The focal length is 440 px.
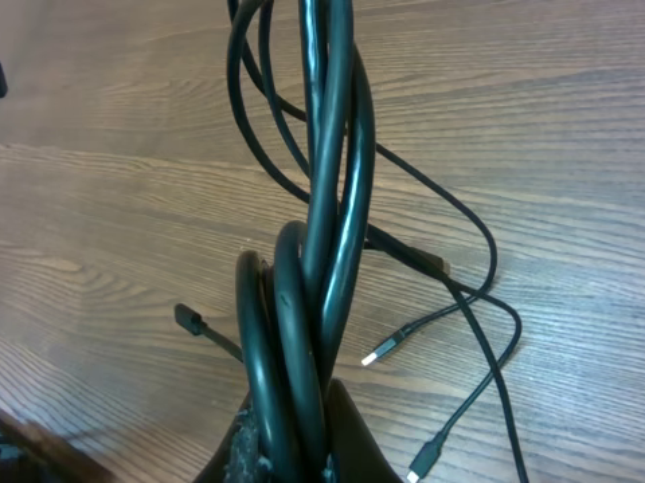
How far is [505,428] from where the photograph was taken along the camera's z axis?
0.31 meters

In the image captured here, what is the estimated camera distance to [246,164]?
49.8 cm

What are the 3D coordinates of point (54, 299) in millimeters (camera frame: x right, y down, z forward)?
(-349, 76, 558)

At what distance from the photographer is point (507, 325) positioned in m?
0.33

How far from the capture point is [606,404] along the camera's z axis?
287 mm

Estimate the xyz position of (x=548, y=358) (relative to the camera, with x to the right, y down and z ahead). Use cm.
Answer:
(16.0, 8.3, 31.0)

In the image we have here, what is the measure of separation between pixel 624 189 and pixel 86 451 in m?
0.56

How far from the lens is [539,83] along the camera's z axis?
1.260 ft

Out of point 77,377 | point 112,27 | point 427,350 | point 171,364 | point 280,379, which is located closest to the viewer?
point 280,379

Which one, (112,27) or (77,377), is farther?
(112,27)

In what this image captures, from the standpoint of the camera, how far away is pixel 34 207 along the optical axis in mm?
656

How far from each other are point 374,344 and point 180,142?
367 millimetres

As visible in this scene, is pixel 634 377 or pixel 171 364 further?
pixel 171 364

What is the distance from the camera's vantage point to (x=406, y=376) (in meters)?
0.35

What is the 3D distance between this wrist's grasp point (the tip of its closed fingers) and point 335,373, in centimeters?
28.6

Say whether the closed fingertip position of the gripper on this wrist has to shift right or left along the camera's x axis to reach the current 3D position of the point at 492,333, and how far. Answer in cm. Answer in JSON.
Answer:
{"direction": "right", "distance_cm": 13.0}

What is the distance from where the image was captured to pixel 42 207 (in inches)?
25.40

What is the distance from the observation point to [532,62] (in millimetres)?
394

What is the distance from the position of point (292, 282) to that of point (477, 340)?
0.30m

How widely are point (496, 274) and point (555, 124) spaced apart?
139 mm

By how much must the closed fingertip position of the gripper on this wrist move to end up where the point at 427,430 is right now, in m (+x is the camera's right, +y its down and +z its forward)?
(0.081, 0.107, 0.231)

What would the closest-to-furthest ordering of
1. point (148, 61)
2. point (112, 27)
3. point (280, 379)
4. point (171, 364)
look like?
point (280, 379) < point (171, 364) < point (148, 61) < point (112, 27)

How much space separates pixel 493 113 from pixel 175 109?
16.22 inches

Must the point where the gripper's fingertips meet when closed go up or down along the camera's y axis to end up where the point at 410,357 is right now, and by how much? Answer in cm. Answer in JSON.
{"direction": "down", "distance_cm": 5.8}

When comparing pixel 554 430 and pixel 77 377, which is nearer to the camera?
pixel 554 430

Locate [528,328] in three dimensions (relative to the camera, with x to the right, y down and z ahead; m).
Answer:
(0.152, 0.064, 0.322)

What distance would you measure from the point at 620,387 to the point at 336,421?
0.976 feet
